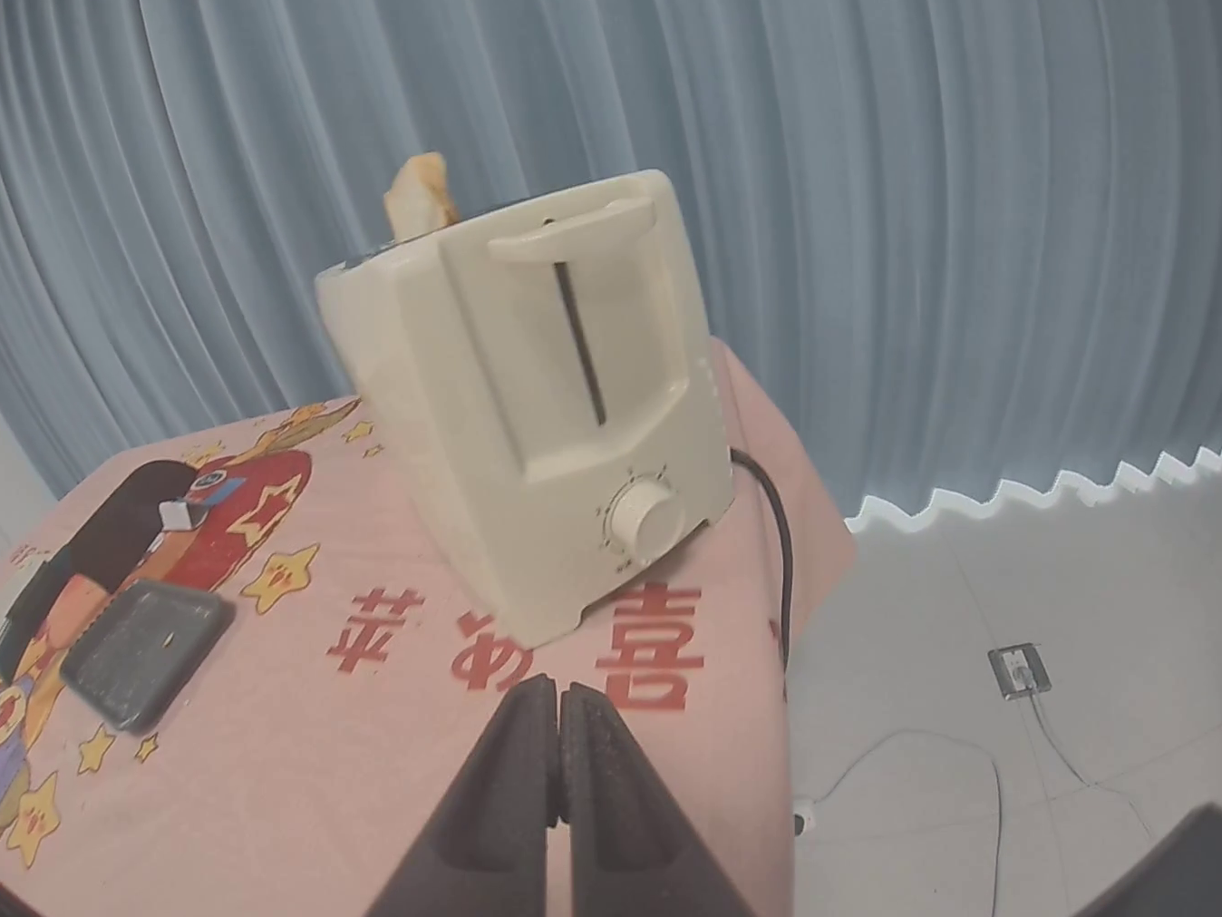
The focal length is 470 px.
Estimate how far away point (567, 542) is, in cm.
17.5
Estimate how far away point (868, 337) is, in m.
0.848
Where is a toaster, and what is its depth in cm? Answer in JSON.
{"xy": [529, 356], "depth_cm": 14.8}
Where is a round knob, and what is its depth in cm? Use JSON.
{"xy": [644, 515], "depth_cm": 17.0}
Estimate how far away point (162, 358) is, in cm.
128.3
